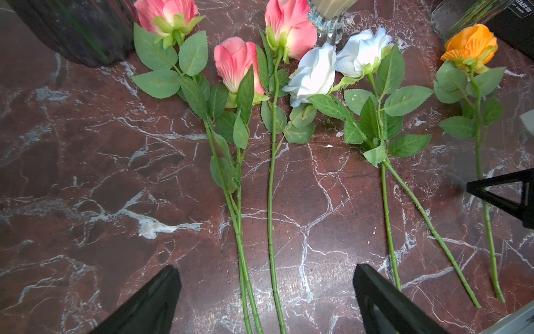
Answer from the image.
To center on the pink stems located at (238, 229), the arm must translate left.
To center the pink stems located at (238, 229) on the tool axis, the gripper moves 33 mm to the left and 71 mm down.
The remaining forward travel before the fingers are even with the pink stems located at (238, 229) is 101 mm.
